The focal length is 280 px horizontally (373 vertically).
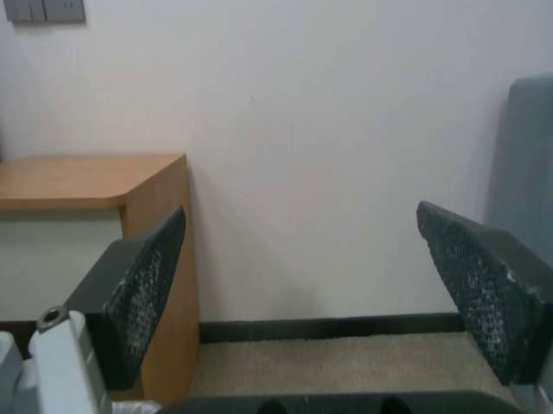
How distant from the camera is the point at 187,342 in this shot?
2.372 ft

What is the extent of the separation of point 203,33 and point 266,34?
0.156m

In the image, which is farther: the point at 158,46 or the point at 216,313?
the point at 216,313

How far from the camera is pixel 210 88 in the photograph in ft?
2.327

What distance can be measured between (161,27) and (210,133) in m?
0.219

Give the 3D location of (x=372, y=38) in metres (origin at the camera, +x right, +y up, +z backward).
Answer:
(0.237, 0.312, -0.686)

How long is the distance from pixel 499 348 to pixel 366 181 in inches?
28.88

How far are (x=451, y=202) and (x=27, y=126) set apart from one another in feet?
3.814

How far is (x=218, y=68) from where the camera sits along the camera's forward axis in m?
0.698

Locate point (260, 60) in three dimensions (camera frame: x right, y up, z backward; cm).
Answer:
(-4.2, 27.4, -69.7)

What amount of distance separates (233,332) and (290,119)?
1.666 ft

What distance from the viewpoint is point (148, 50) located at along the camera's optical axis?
0.683m

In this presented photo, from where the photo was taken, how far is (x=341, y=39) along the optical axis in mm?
687

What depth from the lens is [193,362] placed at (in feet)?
2.518

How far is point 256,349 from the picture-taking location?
0.837 meters

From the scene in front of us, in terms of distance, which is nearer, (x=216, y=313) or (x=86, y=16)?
(x=86, y=16)

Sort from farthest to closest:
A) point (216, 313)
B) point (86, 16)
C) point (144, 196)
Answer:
point (216, 313), point (86, 16), point (144, 196)

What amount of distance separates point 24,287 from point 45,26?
1.627 feet

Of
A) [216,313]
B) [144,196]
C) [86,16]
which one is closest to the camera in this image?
[144,196]

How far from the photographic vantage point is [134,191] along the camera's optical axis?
17.78 inches

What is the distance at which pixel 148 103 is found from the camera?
0.710m

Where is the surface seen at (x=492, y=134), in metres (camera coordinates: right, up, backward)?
(0.588, 0.147, -0.755)

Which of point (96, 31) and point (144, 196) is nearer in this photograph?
point (144, 196)
